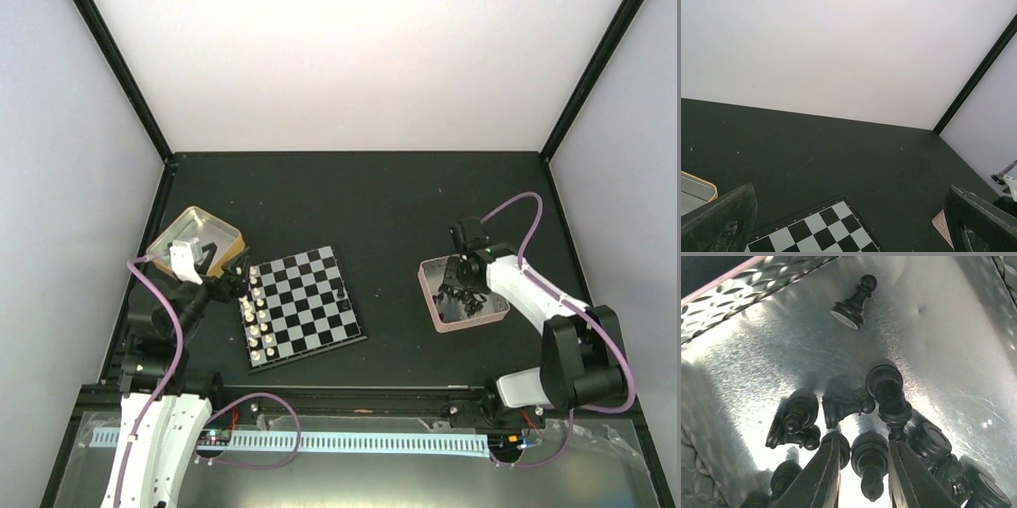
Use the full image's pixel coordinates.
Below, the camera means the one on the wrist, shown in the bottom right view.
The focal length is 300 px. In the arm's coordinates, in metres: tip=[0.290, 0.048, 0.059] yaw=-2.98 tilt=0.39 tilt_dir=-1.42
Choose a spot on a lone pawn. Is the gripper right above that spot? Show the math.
Lone pawn: pixel (855, 305)
Where the gripper would land: (863, 419)
Error right in the picture ≈ -0.002 m
Error up in the picture ≈ 0.053 m
Picture right, in the arm's axes = (cos(yaw), sin(yaw)) = (cos(-2.98), sin(-2.98)) = (-0.987, -0.161)
Picture up, in the arm's axes = (-sin(yaw), cos(yaw)) = (0.161, -0.987)
Move = error right × picture right + error up × picture up = -0.002 × (-0.987, -0.161) + 0.053 × (0.161, -0.987) = (0.011, -0.052) m
New position = tip + move = (0.290, 0.048) + (0.011, -0.052) = (0.301, -0.004) m
Length of the move = √(0.011² + (-0.052)²) = 0.053 m
Lined up (within 0.02 m)? 0.053 ≥ 0.02, so no
